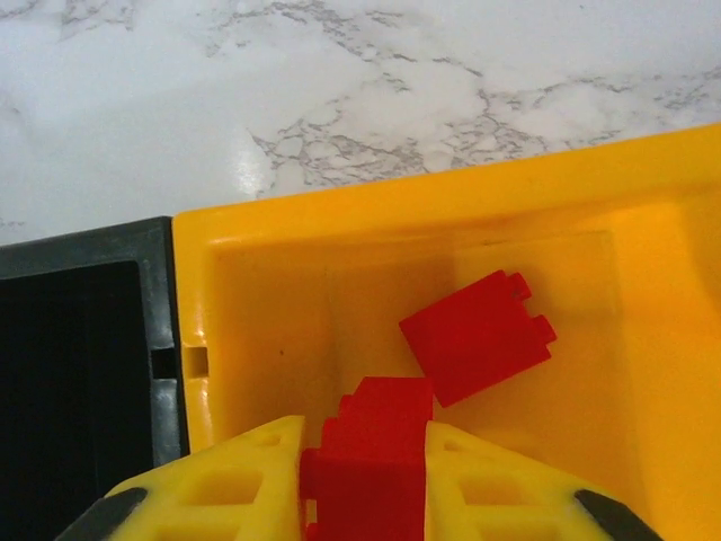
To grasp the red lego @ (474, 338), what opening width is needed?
~3.7 centimetres.
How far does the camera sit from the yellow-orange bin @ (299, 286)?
~14.3 centimetres.
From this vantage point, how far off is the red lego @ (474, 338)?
~14.0 centimetres.
